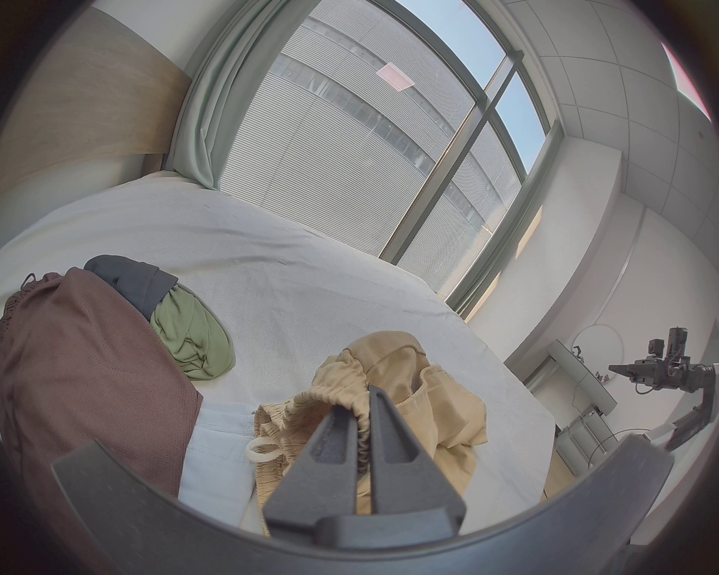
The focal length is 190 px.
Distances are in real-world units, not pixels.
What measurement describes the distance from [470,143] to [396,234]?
0.96 meters

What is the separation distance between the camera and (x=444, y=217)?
151.7cm

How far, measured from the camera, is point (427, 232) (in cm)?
153.2

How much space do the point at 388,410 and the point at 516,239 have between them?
2.41 metres

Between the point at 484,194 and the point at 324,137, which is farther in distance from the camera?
the point at 484,194

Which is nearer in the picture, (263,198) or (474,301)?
(263,198)

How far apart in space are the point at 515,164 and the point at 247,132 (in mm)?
2470

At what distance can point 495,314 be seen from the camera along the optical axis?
179.1 cm

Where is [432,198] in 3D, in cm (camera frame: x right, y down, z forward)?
(55.2, -66.7, 132.7)

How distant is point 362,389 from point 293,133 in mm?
1284

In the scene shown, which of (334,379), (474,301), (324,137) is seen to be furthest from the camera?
(474,301)

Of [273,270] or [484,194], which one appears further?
[484,194]

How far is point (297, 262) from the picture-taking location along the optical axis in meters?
0.61

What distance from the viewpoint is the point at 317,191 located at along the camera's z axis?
114.2 cm

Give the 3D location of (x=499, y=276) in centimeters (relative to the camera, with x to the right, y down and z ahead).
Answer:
(152.7, -13.0, 183.3)

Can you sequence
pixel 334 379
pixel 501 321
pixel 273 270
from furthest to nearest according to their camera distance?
pixel 501 321, pixel 273 270, pixel 334 379

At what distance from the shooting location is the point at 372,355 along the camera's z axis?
98 millimetres

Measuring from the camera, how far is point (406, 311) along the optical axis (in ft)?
2.49

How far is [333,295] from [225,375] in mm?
371

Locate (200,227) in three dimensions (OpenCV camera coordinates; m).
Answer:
(-0.444, -0.172, 0.440)

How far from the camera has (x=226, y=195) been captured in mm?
827

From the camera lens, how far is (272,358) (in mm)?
276

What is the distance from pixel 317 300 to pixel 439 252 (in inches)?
60.78
